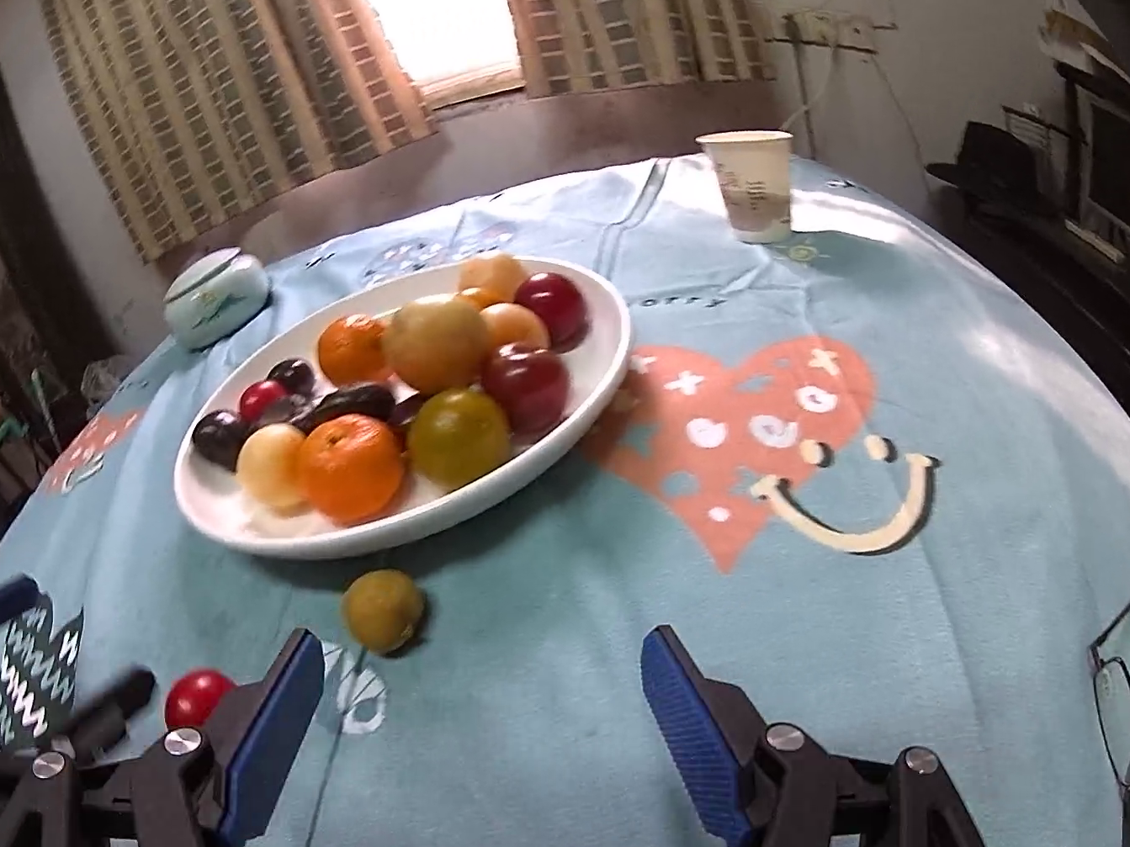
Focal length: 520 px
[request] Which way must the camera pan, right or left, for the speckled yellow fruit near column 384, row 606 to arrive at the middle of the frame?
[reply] left
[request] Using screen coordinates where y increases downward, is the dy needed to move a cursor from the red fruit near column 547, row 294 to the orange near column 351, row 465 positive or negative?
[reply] positive
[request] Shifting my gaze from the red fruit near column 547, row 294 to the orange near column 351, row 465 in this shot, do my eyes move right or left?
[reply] left
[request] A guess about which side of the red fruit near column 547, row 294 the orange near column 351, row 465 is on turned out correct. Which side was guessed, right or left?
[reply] left
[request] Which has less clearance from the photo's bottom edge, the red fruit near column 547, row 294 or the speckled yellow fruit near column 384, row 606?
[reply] the speckled yellow fruit
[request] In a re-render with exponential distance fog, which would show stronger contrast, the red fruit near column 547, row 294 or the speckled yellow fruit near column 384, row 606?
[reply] the speckled yellow fruit
